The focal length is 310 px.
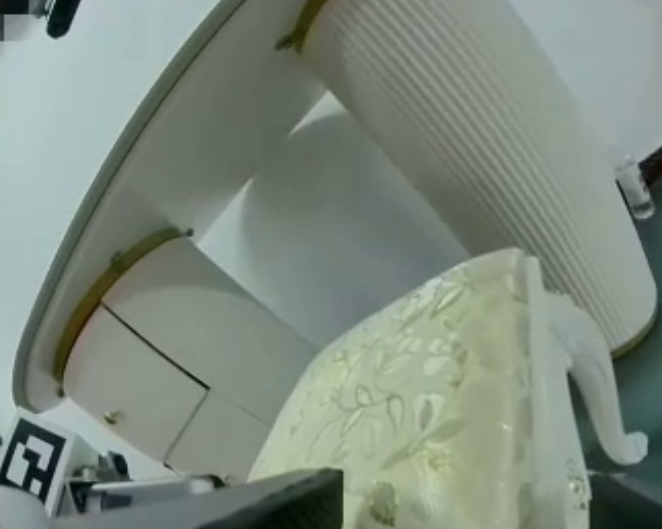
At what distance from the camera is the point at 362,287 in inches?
36.05

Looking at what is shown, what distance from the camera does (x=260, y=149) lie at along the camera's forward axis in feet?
2.529

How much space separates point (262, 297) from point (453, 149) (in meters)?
0.767

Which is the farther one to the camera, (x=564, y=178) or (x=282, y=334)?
(x=282, y=334)

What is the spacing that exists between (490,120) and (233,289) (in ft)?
1.801

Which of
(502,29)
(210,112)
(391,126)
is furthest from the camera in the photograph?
(210,112)

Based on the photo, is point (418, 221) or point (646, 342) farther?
point (418, 221)

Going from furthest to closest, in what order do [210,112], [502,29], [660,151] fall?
[660,151] → [210,112] → [502,29]

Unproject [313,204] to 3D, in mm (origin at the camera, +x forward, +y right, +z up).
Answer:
(866, -48, 156)

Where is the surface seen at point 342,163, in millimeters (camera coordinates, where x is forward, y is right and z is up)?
(810, 20, 254)

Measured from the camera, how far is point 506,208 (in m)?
0.360

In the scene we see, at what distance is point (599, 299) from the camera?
346 millimetres

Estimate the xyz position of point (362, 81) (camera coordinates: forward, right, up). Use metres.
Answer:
(0.378, 0.026, 0.227)

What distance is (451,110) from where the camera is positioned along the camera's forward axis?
1.098 feet

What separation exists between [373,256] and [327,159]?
0.914 ft

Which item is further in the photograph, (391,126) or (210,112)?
(210,112)

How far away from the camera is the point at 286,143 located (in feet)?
2.735

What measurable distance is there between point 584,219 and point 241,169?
73.0 centimetres

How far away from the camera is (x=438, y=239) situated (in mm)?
815

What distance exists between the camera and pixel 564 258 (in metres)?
0.348

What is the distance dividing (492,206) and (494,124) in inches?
4.17

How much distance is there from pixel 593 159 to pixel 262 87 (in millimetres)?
514

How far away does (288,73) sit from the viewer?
54.0 centimetres
